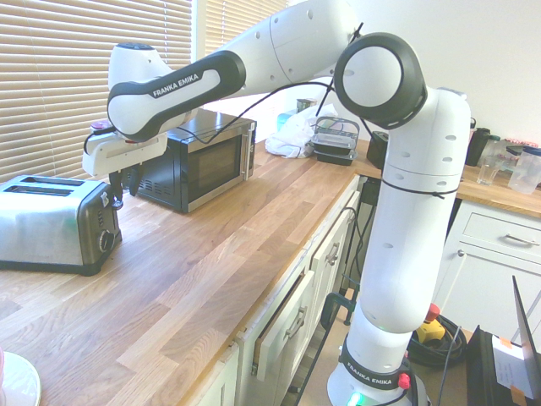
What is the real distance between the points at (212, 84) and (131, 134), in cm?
16.9
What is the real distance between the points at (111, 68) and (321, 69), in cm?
39.2
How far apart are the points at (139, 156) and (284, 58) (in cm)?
43.0
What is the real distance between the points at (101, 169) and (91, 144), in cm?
5.6
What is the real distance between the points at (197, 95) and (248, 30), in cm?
12.1
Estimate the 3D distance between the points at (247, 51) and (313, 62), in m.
0.097
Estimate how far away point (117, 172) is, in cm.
73.6
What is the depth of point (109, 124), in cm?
67.6
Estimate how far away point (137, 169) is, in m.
0.784
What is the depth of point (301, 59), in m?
0.479
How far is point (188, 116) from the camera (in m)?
0.643
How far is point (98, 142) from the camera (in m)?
0.649
